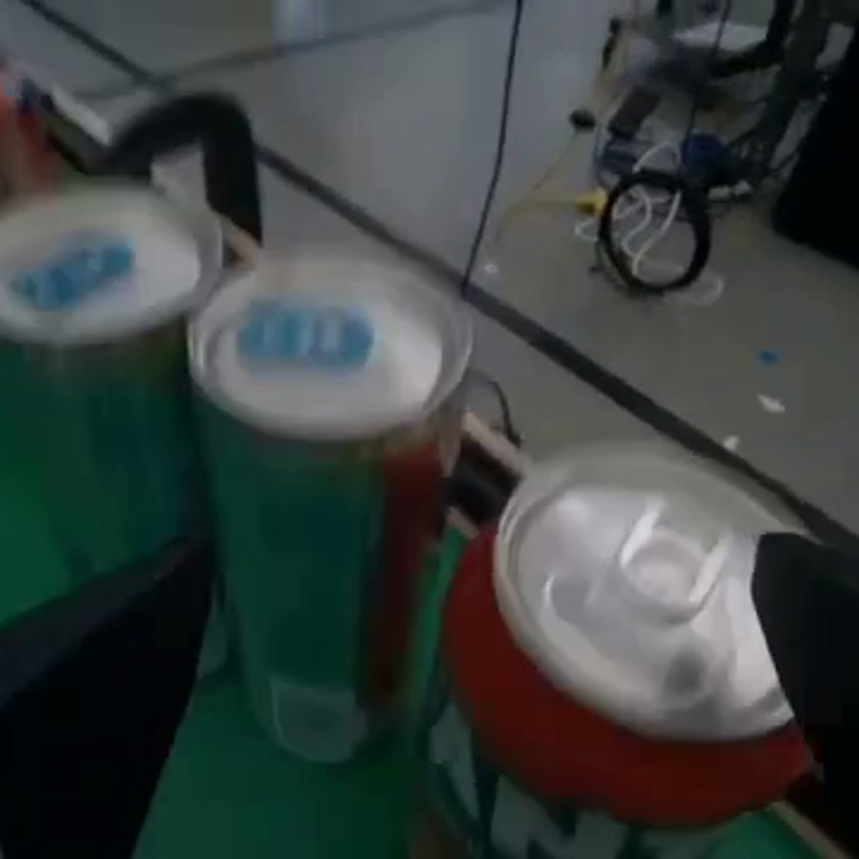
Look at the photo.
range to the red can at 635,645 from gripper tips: 0.028 m
